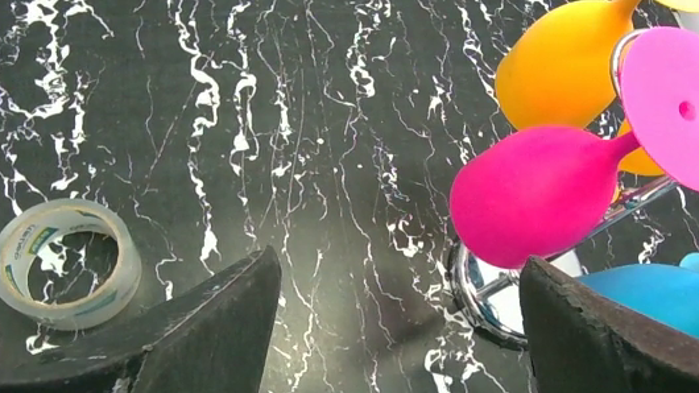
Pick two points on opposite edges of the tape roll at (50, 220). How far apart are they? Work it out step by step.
Physical size ≈ 9.3 cm
Edges: (36, 319), (99, 205)
Size in pixels = √((99 − 36)² + (319 − 205)²) = 130 px
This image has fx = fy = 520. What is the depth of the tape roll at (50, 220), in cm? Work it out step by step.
Distance from the camera = focal length × physical size ÷ size in pixels = 520 × 9.3 ÷ 130 = 37.2 cm
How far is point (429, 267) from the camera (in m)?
0.517
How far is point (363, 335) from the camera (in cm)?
47.1
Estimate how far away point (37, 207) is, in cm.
39.4
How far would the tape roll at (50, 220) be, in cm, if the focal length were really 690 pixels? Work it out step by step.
Distance from the camera = focal length × physical size ÷ size in pixels = 690 × 9.3 ÷ 130 = 49.4 cm
